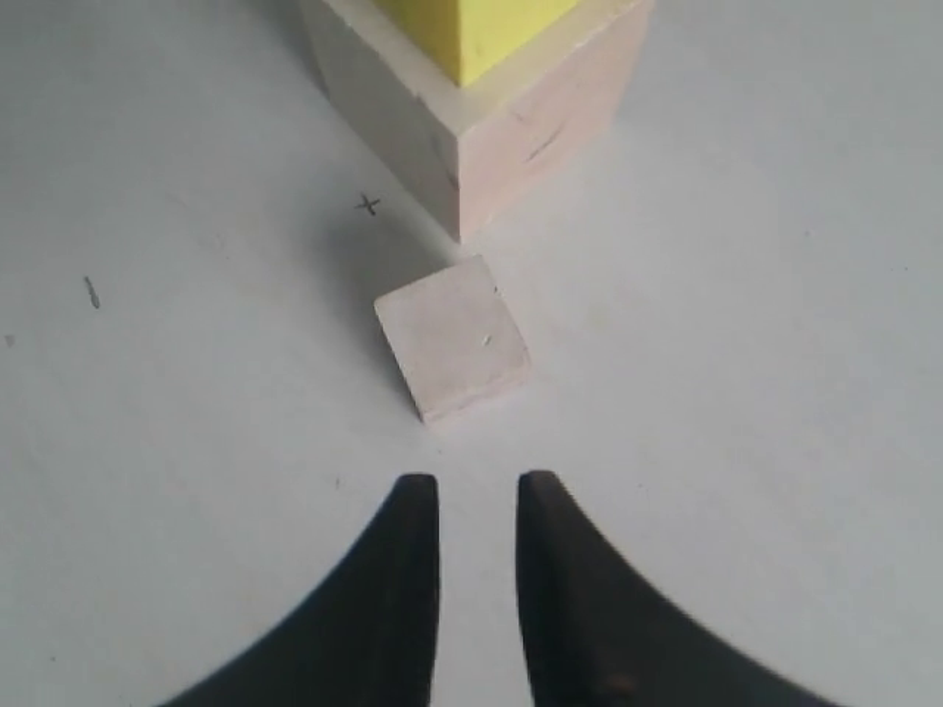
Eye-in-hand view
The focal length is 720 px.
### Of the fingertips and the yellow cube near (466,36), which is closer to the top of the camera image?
The yellow cube near (466,36) is closer to the top edge than the fingertips.

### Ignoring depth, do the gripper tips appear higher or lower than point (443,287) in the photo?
In the photo, the gripper tips appear lower than point (443,287).

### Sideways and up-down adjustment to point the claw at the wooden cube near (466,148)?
You'd go 0.1 cm to the left and 4.9 cm up.

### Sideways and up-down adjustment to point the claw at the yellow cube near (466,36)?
You'd go 0.1 cm to the left and 7.8 cm up.

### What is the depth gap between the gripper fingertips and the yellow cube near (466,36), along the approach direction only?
Something like 9.6 cm.

